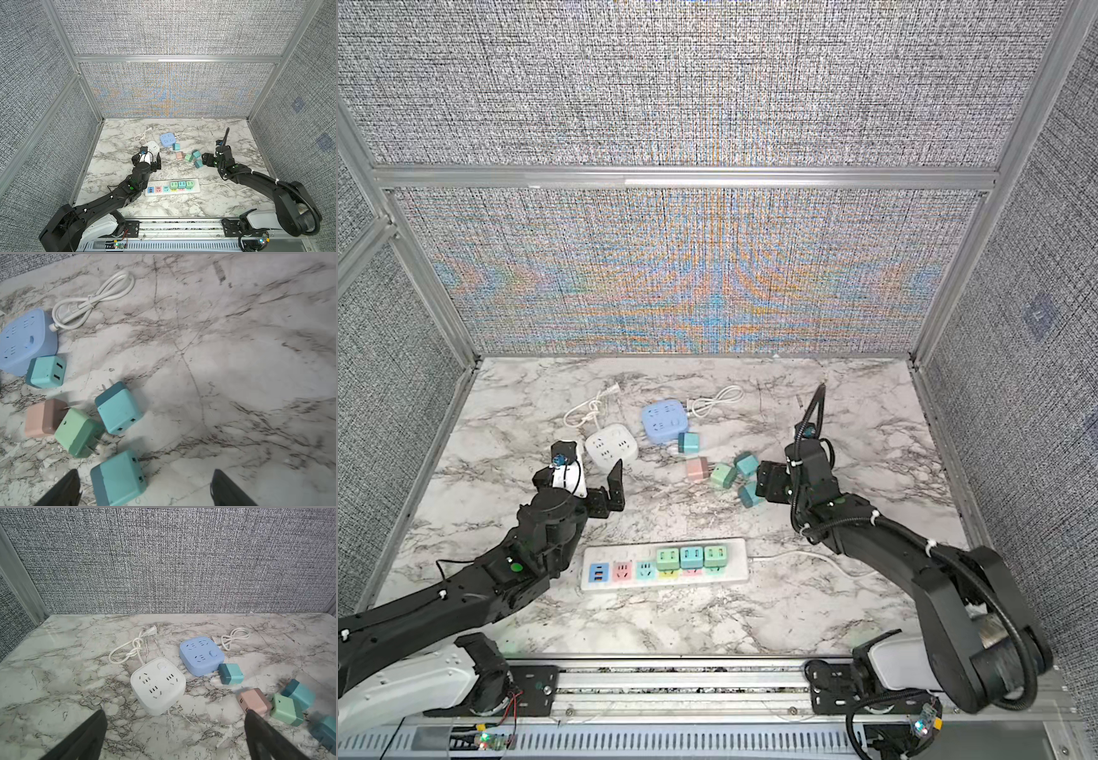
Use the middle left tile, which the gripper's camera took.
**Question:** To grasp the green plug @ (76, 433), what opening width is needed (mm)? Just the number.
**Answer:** 50

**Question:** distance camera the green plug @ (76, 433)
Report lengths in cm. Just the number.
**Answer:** 17.9

